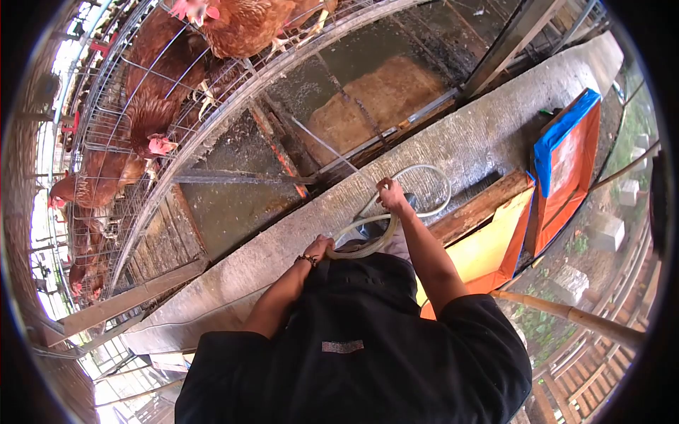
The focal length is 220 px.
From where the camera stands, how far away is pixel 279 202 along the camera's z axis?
1.59 metres

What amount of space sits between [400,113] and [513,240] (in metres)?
1.35

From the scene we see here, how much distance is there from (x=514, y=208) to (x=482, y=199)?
0.23 metres

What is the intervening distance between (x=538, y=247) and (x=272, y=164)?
7.995ft

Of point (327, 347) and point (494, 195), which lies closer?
point (327, 347)

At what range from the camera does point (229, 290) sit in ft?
5.36

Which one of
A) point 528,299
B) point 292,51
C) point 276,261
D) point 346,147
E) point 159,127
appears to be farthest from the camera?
point 346,147

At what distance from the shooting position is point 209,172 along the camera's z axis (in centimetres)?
58.7

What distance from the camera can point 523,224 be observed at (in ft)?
3.37

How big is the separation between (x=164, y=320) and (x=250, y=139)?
2.65 m

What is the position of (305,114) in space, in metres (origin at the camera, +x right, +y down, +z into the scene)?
(-0.243, -0.802, 1.798)

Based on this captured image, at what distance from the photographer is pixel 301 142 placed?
166.0cm

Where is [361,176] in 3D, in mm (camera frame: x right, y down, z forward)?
(167, -172, 1304)

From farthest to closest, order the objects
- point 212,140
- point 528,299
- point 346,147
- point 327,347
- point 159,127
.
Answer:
point 346,147 → point 528,299 → point 212,140 → point 159,127 → point 327,347

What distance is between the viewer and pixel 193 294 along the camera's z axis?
171.2 centimetres

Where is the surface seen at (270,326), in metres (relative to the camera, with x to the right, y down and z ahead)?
(-0.106, 0.203, 0.313)

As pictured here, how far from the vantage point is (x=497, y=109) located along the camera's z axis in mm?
1051

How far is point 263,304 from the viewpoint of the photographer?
36.3cm

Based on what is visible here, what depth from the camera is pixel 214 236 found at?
5.841ft

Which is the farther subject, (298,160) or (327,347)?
(298,160)

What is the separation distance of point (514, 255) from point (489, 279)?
423mm

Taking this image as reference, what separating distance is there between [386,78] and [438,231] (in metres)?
1.37

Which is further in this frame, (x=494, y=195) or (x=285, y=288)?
(x=494, y=195)
